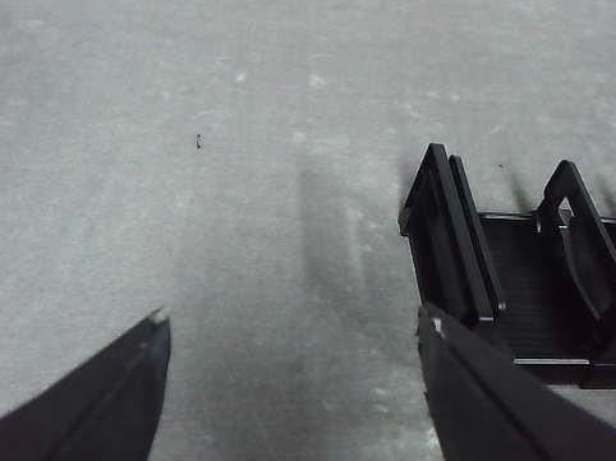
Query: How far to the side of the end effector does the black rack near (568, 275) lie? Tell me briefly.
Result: About 16.9 centimeters right.
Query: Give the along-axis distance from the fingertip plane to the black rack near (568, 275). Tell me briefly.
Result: 21.7 centimeters in the pointing direction.
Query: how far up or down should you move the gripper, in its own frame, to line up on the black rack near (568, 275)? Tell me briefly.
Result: Go 10.9 centimeters down.
